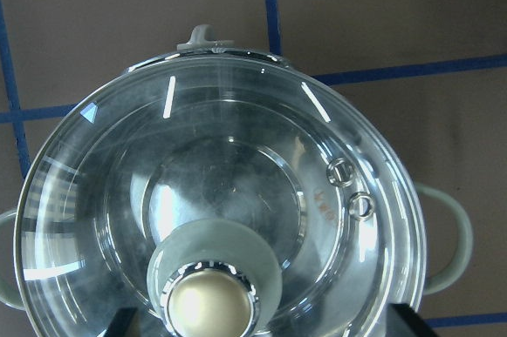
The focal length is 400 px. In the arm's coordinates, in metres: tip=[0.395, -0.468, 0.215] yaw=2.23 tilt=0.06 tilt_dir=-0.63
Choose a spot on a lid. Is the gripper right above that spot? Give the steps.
Lid: at (205, 133)
Where the gripper would land: (259, 282)
Offset right in the image ≈ -0.038 m
Offset up in the image ≈ 0.066 m
Image right, in the arm's axes = (cos(yaw), sin(yaw)) = (cos(2.23), sin(2.23)) = (-0.612, 0.790)
Image up, in the arm's axes = (-sin(yaw), cos(yaw)) = (-0.790, -0.612)
Move = offset right * image right + offset up * image up = -0.038 * (-0.612, 0.790) + 0.066 * (-0.790, -0.612) = (-0.029, -0.070) m
New position = tip + move = (0.395, -0.468) + (-0.029, -0.070) = (0.366, -0.538) m
Distance to move = sqrt((-0.029)^2 + (-0.070)^2) = 0.076 m
Lined up (within 0.02 m)? 0.076 >= 0.02, so no
